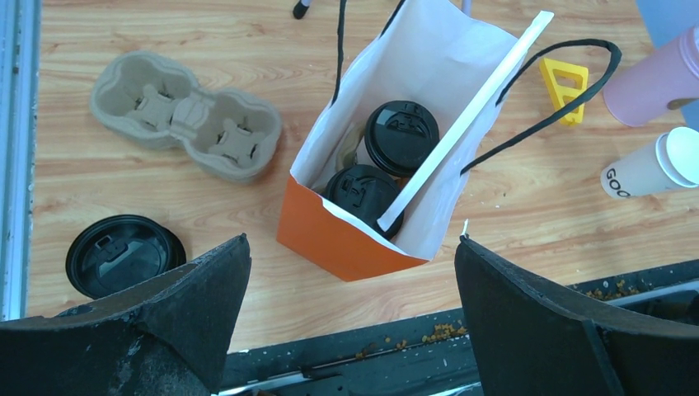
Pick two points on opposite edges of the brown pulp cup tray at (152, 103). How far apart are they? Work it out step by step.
Real size: about 21.3 cm
Opposite edges: (99, 77), (272, 153)
Size in pixels = sqrt((272 - 99)^2 + (153 - 77)^2) = 189 px
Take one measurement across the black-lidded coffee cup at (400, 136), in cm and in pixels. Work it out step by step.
Real size: about 8.8 cm
Opposite edges: (387, 173), (413, 101)
Size in pixels = sqrt((413 - 387)^2 + (173 - 101)^2) = 77 px
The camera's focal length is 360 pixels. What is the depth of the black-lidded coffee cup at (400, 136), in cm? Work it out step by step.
Depth = focal length * real size / size in pixels = 360 * 8.8 / 77 = 41.1 cm
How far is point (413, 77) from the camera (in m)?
0.37
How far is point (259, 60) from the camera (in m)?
0.54
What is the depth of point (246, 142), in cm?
47.0
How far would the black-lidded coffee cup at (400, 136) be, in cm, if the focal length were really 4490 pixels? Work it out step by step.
Depth = focal length * real size / size in pixels = 4490 * 8.8 / 77 = 513.1 cm
